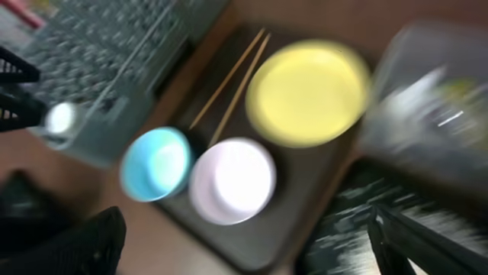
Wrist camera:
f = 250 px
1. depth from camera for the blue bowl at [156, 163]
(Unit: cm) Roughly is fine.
Approx. 45 centimetres
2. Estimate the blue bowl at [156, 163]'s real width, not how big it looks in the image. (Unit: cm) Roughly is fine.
Approx. 12 centimetres
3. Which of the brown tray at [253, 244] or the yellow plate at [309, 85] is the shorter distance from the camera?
The brown tray
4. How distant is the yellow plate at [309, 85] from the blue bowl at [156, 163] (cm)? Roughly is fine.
Approx. 30 centimetres
